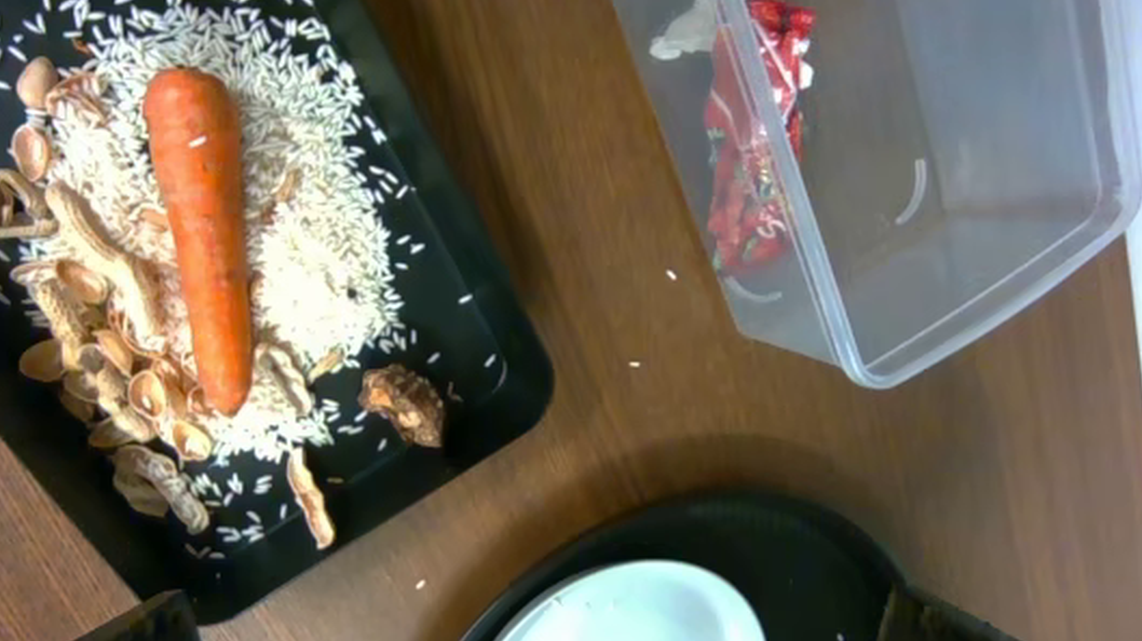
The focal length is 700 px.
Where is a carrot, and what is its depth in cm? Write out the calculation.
Pixel: (191, 108)
Opposite edges: (183, 69), (243, 402)
Apparent size = sqrt((243 - 183)**2 + (402 - 69)**2) = 338 px
Real size ~ 12.6 cm
Depth = focal length * real size / apparent size = 700 * 12.6 / 338 = 26.1 cm
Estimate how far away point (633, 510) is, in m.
0.38
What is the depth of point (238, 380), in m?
0.28
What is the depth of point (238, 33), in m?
0.27
